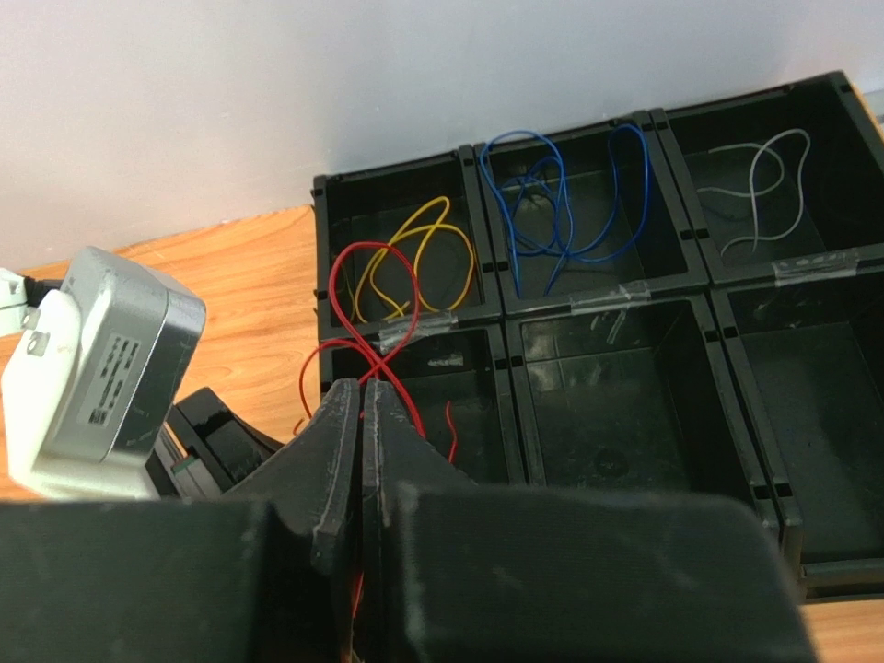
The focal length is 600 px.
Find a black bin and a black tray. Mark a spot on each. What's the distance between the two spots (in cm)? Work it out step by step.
Black bin: at (840, 342), depth ≈ 39.4 cm
Black tray: at (656, 259), depth ≈ 40.8 cm
Offset across the image ≈ 13.1 cm
Depth offset = 40.8 - 39.4 = 1.4 cm
Distance = √(offset across the image² + depth offset²) = √(13.1² + 1.4²) = 13.2 cm
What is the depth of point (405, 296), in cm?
47.9
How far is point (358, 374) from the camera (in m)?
0.413
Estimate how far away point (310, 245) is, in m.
0.526
